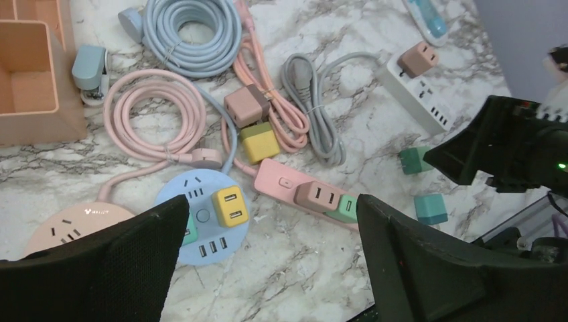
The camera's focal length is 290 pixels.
If the teal charger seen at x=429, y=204 were pushed to the left in the image, would it end up nearer the photo's centre?
yes
If a person described the teal charger as being to the left of the pink power strip here, did they make an error?
yes
Suppose the square teal plug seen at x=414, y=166 stays put and the pink power strip is blown away from it. Would the pink power strip drift to the right in the photo?
no
Seen from the camera, to align the gripper with the square teal plug, should I move the gripper left or right?
right
